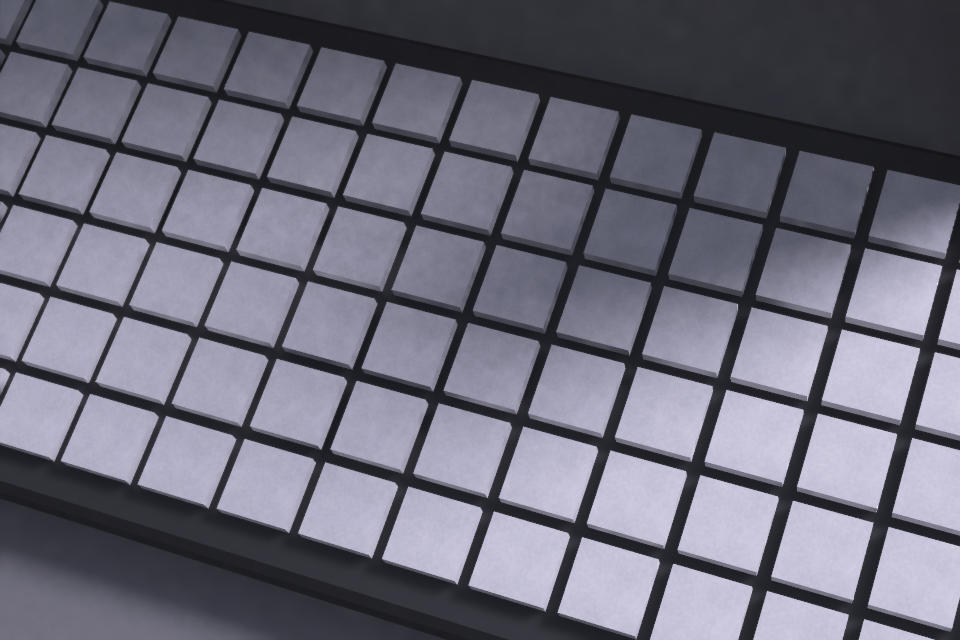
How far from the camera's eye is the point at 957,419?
33.4 cm

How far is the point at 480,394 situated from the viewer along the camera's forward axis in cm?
35.4

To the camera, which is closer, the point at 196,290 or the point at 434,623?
the point at 434,623

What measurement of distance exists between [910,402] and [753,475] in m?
0.035

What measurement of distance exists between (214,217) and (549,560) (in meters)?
0.112

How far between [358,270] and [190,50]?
74 mm

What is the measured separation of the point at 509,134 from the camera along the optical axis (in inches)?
14.83

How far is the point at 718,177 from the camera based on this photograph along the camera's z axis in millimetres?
364

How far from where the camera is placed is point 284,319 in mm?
372

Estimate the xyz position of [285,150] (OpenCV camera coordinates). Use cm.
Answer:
(-4.5, -3.9, 38.5)

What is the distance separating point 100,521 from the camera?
14.27 inches

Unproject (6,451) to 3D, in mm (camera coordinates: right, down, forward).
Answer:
(-104, 29, 371)

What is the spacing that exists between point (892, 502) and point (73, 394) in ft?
0.578

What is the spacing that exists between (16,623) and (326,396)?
8.6 cm

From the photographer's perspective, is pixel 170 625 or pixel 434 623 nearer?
pixel 434 623

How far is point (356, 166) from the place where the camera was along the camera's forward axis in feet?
1.248

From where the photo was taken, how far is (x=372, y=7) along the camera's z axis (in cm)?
41.7

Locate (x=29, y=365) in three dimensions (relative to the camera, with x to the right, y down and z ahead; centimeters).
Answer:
(-10.1, 1.0, 37.8)

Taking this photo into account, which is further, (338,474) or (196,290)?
(196,290)

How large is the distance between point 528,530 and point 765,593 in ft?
0.160

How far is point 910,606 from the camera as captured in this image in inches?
12.67
